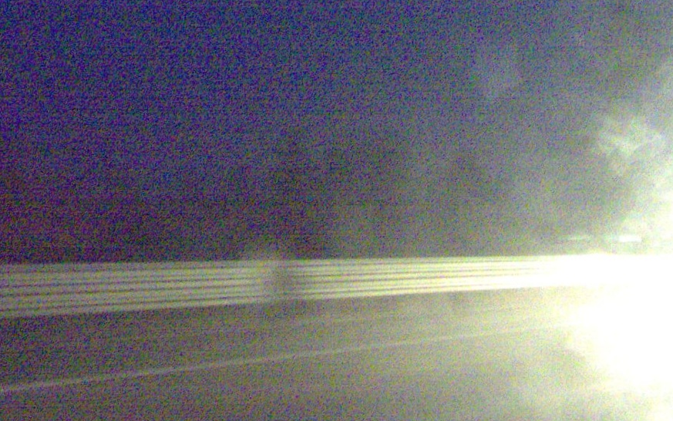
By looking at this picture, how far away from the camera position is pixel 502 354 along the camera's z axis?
31.9 feet

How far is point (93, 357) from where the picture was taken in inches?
368

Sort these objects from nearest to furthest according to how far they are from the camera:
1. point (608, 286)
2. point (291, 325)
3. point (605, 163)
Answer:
1. point (291, 325)
2. point (608, 286)
3. point (605, 163)

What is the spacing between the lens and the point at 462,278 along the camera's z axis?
664 inches

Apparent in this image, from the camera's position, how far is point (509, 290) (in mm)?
17965

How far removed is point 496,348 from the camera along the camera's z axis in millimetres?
10460

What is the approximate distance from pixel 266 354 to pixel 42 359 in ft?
11.6

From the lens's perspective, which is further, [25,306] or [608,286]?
[608,286]

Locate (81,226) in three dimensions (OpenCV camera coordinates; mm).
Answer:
(-22610, 1409, 68200)

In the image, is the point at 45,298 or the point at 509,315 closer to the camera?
the point at 45,298

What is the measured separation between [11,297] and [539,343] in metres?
7.48

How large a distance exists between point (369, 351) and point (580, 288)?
11.3 meters

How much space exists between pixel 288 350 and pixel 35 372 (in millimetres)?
3819

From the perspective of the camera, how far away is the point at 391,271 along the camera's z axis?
1545cm

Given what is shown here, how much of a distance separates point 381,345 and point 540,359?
222cm

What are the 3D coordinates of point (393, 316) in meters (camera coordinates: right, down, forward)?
(1.12, 1.98, 14.73)

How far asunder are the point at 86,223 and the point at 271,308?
57016mm

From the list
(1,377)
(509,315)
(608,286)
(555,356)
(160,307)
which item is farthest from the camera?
(608,286)

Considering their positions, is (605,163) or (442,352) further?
(605,163)

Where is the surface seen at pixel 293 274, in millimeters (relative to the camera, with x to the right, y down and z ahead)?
(-758, 1134, 13847)

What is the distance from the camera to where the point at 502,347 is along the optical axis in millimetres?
10372

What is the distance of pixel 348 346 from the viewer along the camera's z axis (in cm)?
1046

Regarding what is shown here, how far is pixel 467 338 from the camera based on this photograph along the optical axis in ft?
36.2
